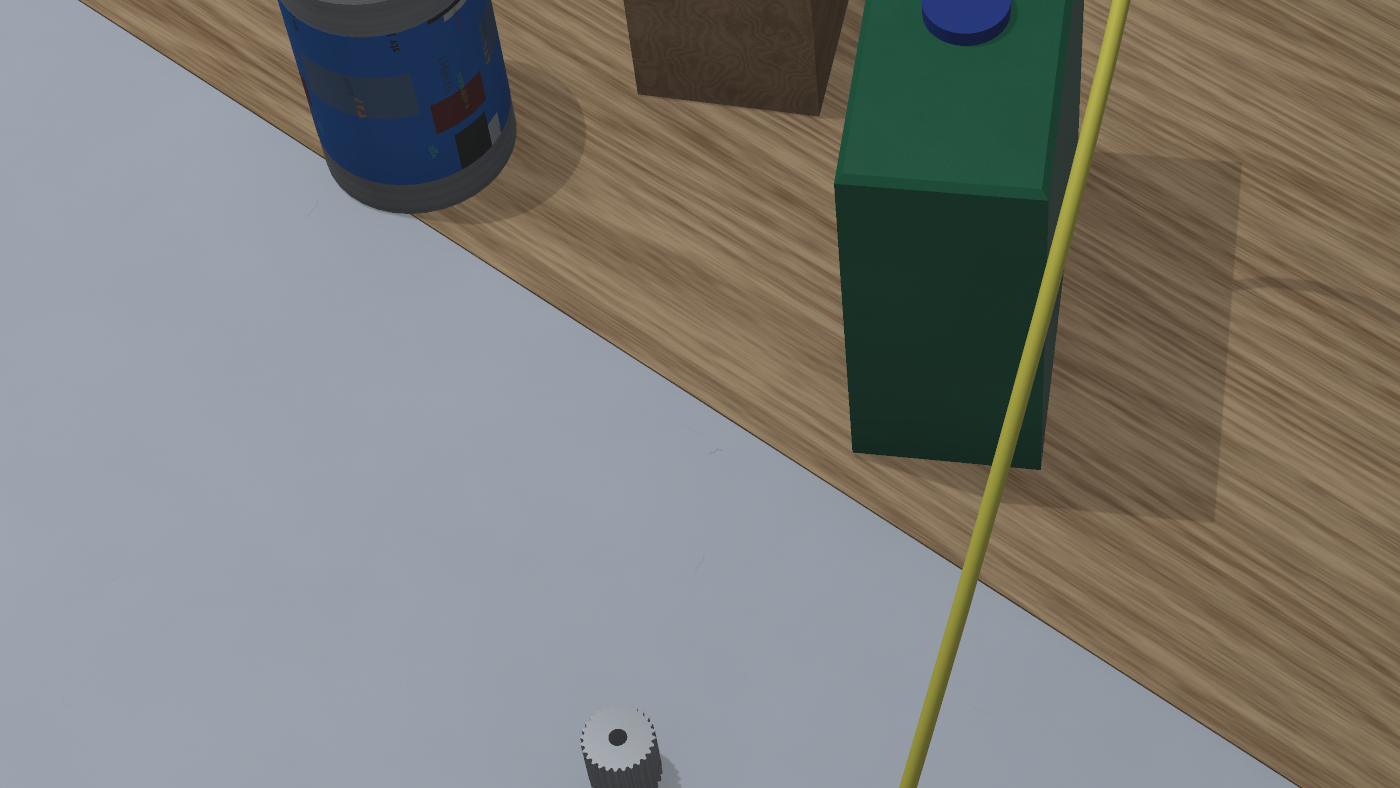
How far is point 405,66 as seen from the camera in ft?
2.868

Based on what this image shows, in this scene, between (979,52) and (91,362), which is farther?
(91,362)

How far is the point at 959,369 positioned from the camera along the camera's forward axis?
822 millimetres

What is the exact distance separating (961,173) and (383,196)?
0.782 feet

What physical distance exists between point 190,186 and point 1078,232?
28.4cm

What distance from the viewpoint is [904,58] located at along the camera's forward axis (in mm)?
779

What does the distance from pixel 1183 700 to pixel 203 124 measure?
37.2 cm

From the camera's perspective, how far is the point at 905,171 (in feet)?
2.488

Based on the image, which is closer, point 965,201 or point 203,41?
point 965,201

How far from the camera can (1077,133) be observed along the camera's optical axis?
907 millimetres

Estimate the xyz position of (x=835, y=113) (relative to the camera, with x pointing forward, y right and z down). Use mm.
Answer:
(941, 43, -90)

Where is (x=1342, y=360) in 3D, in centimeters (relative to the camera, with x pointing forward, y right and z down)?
(87.4, 19.0, -1.0)

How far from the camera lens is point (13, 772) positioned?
2.737ft

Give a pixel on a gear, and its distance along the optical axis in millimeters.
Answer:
[621, 749], 799 millimeters

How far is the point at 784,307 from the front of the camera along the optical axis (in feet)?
2.956

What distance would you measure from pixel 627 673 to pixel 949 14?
0.680 ft

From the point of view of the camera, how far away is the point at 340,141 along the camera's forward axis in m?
0.912

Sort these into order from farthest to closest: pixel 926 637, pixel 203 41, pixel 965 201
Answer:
1. pixel 203 41
2. pixel 926 637
3. pixel 965 201
